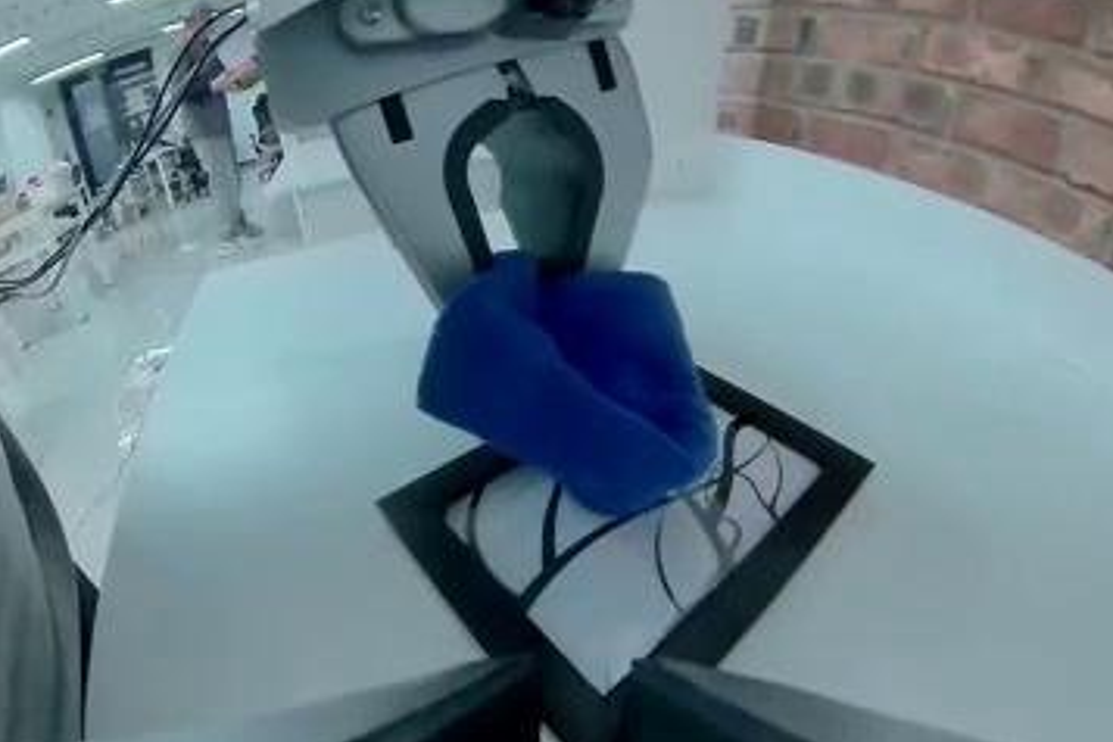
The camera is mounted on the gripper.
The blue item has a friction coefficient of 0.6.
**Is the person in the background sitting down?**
No, the person in the background is standing.

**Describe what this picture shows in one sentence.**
A grey robotic device is positioned over a pale table with a soft blue item and a black-framed panel on it, while a brick wall and a room with a person standing in it are visible behind.

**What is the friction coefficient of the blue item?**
0.6

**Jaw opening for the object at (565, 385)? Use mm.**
about 85 mm

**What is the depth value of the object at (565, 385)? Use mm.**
about 117 mm

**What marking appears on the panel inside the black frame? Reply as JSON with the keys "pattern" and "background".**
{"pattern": "dark curving lines", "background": "white"}

